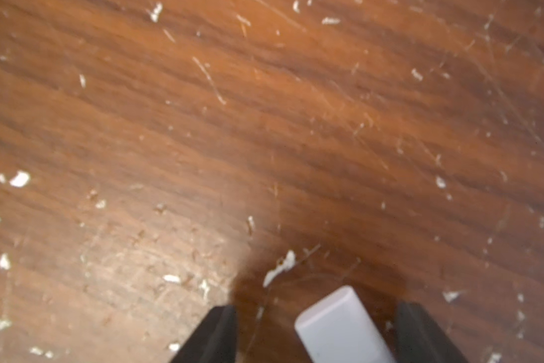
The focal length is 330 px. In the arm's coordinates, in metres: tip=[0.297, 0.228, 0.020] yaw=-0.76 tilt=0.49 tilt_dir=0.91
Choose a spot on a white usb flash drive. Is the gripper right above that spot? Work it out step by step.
White usb flash drive: at (352, 358)
Spot straight below the gripper: (314, 329)
Error right in the picture ≈ 0.010 m
Error up in the picture ≈ -0.008 m
Picture right, in the arm's axes = (cos(yaw), sin(yaw)) = (cos(-0.76), sin(-0.76)) = (0.725, -0.689)
Picture up, in the arm's axes = (-sin(yaw), cos(yaw)) = (0.689, 0.725)
Move = error right × picture right + error up × picture up = 0.010 × (0.725, -0.689) + (-0.008) × (0.689, 0.725) = (0.002, -0.013) m
New position = tip + move = (0.297, 0.228) + (0.002, -0.013) = (0.299, 0.215) m
Length of the move = √(0.002² + (-0.013)²) = 0.013 m
Lined up (within 0.02 m)? 0.013 < 0.02, so yes
